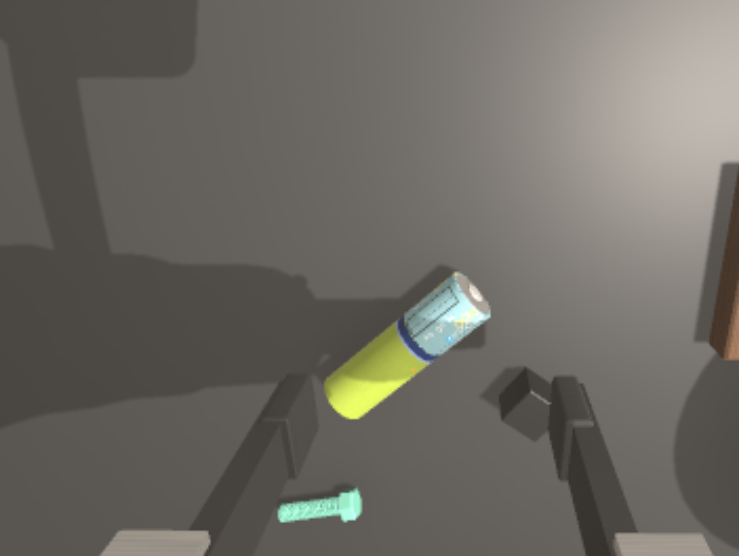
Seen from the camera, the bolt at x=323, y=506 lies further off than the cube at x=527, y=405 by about 5.1 centimeters.
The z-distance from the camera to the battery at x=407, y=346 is 18.7 centimeters.
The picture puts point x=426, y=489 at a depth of 23.7 centimeters.
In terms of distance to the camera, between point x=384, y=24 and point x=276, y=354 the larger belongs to point x=276, y=354.
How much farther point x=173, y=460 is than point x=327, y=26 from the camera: 8.2 centimeters.
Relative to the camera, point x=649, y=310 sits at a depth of 18.4 centimeters.
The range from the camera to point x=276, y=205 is 19.8 centimeters.
